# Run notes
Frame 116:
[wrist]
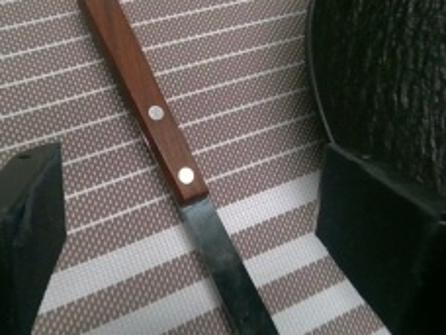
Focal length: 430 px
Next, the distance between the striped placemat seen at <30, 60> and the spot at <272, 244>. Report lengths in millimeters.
125 millimeters
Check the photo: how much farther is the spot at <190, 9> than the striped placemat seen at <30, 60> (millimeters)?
34 millimeters
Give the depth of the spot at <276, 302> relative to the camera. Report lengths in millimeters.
171 millimeters
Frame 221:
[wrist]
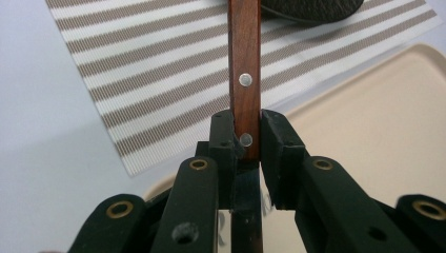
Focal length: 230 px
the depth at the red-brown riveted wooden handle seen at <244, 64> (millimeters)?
97 millimeters
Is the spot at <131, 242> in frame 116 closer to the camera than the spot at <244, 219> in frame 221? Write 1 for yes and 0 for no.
0
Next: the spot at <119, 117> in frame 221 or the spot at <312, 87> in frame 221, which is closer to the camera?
the spot at <119, 117> in frame 221
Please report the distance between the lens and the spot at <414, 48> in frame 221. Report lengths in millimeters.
267 millimeters
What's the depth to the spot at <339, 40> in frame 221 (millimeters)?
253 millimeters
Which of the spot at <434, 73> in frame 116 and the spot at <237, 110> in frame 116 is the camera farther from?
the spot at <434, 73> in frame 116
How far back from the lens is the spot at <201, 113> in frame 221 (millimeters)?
181 millimeters
